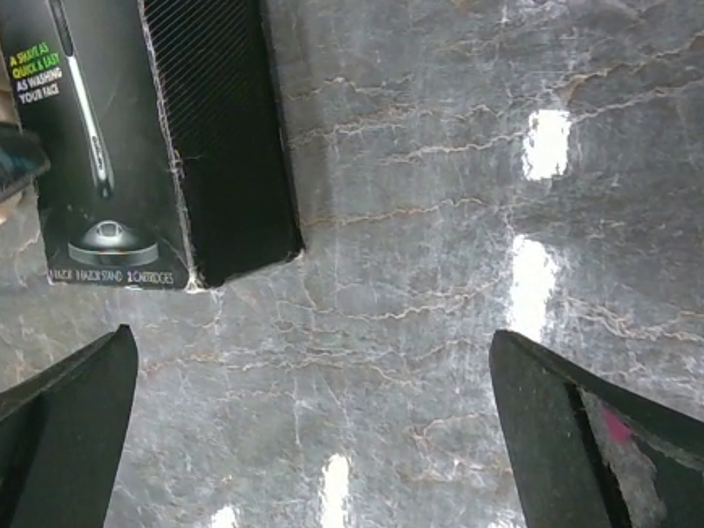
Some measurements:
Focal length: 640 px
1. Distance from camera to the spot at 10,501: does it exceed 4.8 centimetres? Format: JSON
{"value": true}
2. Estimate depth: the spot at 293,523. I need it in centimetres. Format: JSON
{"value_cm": 29.2}
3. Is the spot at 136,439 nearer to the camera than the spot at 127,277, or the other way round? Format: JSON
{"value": "spot at 127,277"}
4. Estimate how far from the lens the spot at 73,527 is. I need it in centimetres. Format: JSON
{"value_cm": 11.0}
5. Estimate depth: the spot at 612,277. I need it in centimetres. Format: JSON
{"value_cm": 17.9}
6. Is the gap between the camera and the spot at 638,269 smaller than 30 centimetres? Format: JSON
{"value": true}
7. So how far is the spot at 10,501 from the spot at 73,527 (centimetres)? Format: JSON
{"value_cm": 2.6}
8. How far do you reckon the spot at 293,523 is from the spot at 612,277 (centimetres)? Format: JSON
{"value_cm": 19.0}
